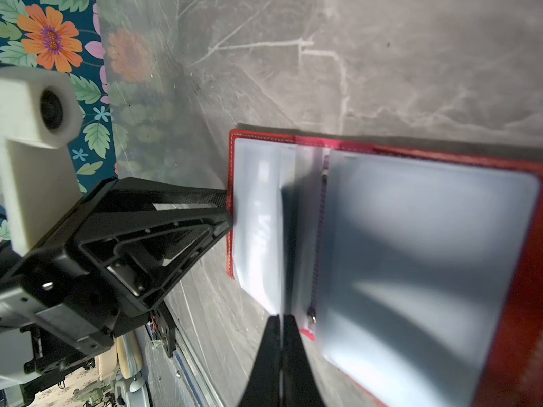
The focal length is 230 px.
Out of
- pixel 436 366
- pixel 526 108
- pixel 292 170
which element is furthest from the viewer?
pixel 292 170

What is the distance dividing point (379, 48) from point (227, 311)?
0.707 feet

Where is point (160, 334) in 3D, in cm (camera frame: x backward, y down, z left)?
(-40.2, 20.9, 18.8)

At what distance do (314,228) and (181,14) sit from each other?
0.202m

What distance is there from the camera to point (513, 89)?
0.189 ft

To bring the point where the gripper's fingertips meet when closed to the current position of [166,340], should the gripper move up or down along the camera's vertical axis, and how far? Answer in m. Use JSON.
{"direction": "down", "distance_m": 0.153}

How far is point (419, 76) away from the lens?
0.073 metres

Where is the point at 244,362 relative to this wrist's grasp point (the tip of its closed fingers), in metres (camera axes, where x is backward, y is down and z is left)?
(-0.113, 0.085, 0.026)

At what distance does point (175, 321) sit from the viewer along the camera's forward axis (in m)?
0.359

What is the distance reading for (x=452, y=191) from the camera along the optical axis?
6.9cm

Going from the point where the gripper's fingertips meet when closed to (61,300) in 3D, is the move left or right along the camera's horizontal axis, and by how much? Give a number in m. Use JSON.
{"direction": "left", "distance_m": 0.113}

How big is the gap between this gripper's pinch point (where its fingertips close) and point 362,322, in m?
0.038

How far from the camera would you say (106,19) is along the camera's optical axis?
0.396 metres

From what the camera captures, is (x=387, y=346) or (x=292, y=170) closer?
(x=387, y=346)

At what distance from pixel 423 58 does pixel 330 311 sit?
0.106 m

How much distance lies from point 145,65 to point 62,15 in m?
0.372

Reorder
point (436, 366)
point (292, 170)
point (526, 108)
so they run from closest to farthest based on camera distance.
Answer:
point (526, 108)
point (436, 366)
point (292, 170)

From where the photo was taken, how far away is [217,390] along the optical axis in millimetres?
273

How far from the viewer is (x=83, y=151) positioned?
0.556 m

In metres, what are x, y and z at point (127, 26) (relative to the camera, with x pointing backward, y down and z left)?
(-0.312, -0.226, 0.196)

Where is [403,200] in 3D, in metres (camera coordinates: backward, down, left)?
(-0.080, -0.001, -0.047)

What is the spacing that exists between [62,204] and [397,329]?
0.187 metres

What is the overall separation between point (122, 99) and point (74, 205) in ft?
1.071

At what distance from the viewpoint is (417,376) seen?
0.284 ft

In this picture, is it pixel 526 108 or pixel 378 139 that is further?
pixel 378 139

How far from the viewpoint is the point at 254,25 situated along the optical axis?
0.417 feet

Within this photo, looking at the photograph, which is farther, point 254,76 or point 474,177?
point 254,76
